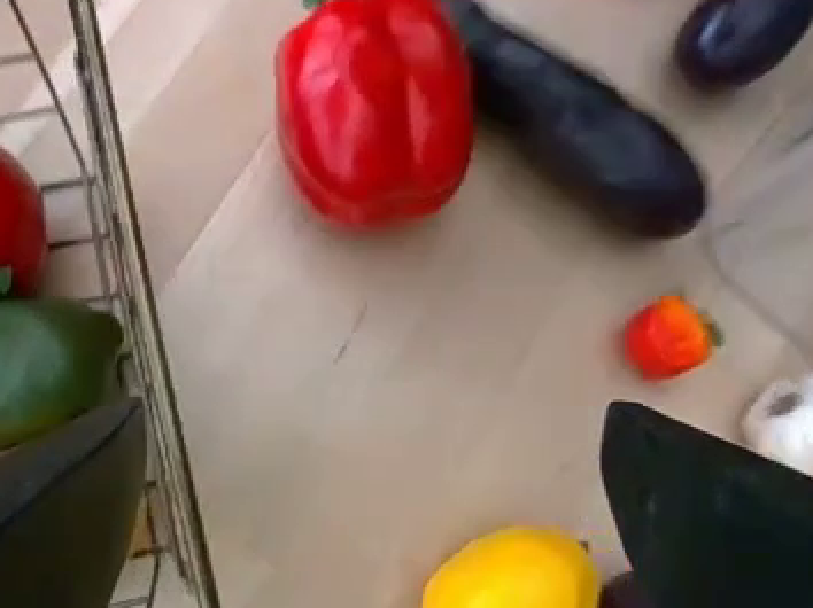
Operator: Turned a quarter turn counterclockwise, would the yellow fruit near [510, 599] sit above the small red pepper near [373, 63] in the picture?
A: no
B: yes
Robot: B
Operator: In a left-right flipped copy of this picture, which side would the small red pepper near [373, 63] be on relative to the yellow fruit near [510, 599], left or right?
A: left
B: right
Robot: B
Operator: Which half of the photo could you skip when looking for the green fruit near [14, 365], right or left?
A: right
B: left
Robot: A
